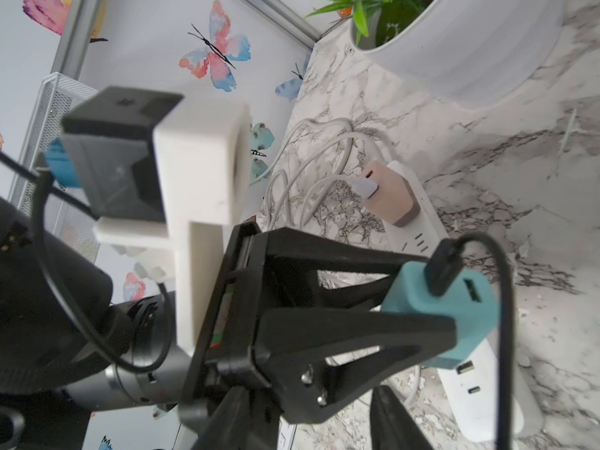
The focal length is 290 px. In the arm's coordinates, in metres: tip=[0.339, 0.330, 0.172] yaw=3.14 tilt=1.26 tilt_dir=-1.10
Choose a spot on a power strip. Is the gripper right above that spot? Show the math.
Power strip: pixel (468, 382)
Where the gripper would land: (508, 417)
Gap right in the picture ~ -0.017 m
Gap up in the picture ~ 0.018 m
Picture right, in the arm's axes = (cos(yaw), sin(yaw)) = (cos(3.14), sin(3.14)) = (-1.000, 0.002)
Picture up, in the arm's axes = (-sin(yaw), cos(yaw)) = (-0.002, -1.000)
Move = gap right * picture right + gap up * picture up = -0.017 * (-1.000, 0.002) + 0.018 * (-0.002, -1.000) = (0.017, -0.018) m
Goal = tip + move = (0.339, 0.330) + (0.017, -0.018) = (0.356, 0.312) m
Length of the move = sqrt(0.017**2 + (-0.018)**2) = 0.025 m
Lined up (within 0.02 m)? 0.025 >= 0.02, so no
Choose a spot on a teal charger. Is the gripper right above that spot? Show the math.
Teal charger: pixel (468, 302)
Where the gripper would land: (508, 417)
Gap right in the picture ~ 0.036 m (as if seen from straight overhead; perspective puts the point's pixel left of the landing spot)
Gap up in the picture ~ 0.033 m
Picture right, in the arm's axes = (cos(yaw), sin(yaw)) = (cos(3.14), sin(3.14)) = (-1.000, 0.002)
Picture up, in the arm's axes = (-sin(yaw), cos(yaw)) = (-0.002, -1.000)
Move = gap right * picture right + gap up * picture up = 0.036 * (-1.000, 0.002) + 0.033 * (-0.002, -1.000) = (-0.036, -0.033) m
Goal = tip + move = (0.339, 0.330) + (-0.036, -0.033) = (0.303, 0.297) m
Length of the move = sqrt((-0.036)**2 + (-0.033)**2) = 0.049 m
Lined up (within 0.02 m)? 0.049 >= 0.02, so no
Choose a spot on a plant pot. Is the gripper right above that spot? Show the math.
Plant pot: pixel (480, 40)
Where the gripper would land: (508, 417)
Gap right in the picture ~ 0.072 m (as if seen from straight overhead; perspective puts the point's pixel left of the landing spot)
Gap up in the picture ~ 0.194 m
Picture right, in the arm's axes = (cos(yaw), sin(yaw)) = (cos(3.14), sin(3.14)) = (-1.000, 0.002)
Picture up, in the arm's axes = (-sin(yaw), cos(yaw)) = (-0.002, -1.000)
Move = gap right * picture right + gap up * picture up = 0.072 * (-1.000, 0.002) + 0.194 * (-0.002, -1.000) = (-0.072, -0.194) m
Goal = tip + move = (0.339, 0.330) + (-0.072, -0.194) = (0.267, 0.136) m
Length of the move = sqrt((-0.072)**2 + (-0.194)**2) = 0.207 m
Lined up (within 0.02 m)? 0.207 >= 0.02, so no
